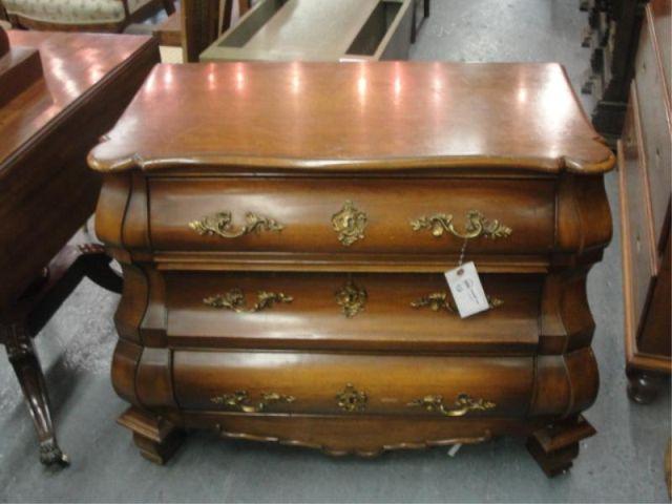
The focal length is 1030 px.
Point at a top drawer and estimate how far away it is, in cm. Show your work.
Location: (354, 215)
Edge pixels: (149, 212), (552, 215)
Apparent span = sqrt((552 - 149)^2 + (215 - 212)^2) = 403 px
Physical span ≈ 71.0 cm
Depth = focal length * physical span / apparent span = 1030 * 71.0 / 403 = 181.5 cm
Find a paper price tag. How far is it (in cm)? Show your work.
Location: (466, 290)
Edge pixels: (459, 266), (476, 313)
Apparent span = sqrt((476 - 459)^2 + (313 - 266)^2) = 50 px
Physical span ≈ 9.1 cm
Depth = focal length * physical span / apparent span = 1030 * 9.1 / 50 = 187.5 cm
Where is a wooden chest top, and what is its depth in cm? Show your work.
Location: (354, 121)
Edge pixels: (93, 150), (585, 121)
Apparent span = sqrt((585 - 93)^2 + (150 - 121)^2) = 493 px
Physical span ≈ 91.6 cm
Depth = focal length * physical span / apparent span = 1030 * 91.6 / 493 = 191.4 cm
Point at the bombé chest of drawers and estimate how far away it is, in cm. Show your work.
Location: (354, 255)
Edge pixels: (102, 238), (597, 259)
Apparent span = sqrt((597 - 102)^2 + (259 - 238)^2) = 495 px
Physical span ≈ 92.6 cm
Depth = focal length * physical span / apparent span = 1030 * 92.6 / 495 = 192.7 cm
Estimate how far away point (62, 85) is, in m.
2.213
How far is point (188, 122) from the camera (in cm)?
191.8
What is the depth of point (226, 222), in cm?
181.5
